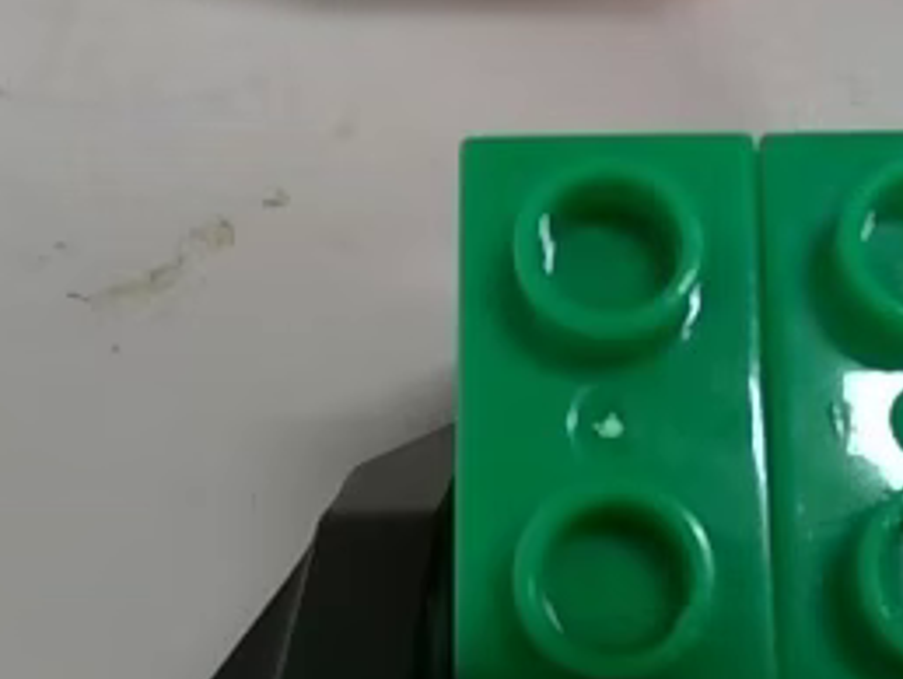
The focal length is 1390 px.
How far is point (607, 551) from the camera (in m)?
0.074
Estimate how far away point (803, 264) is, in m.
0.078
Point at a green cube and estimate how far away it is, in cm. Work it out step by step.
Location: (610, 589)
Endpoints: (460, 446), (761, 446)
Size in pixels = 761 − 460 = 301 px
Real size ≈ 1.6 cm
Depth = focal length × real size / size in pixels = 1390 × 1.6 / 301 = 7.4 cm
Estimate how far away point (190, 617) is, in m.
0.100
